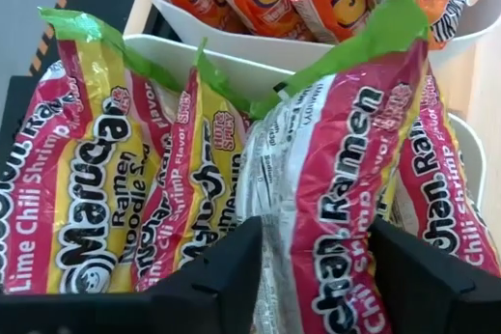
fingertip-to-orange packet near <271, 17> distance ... 12.7cm
the green packet near <398, 24> L/R of the jaws ... right
depth at the green packet near <398, 24> ... 9.0cm
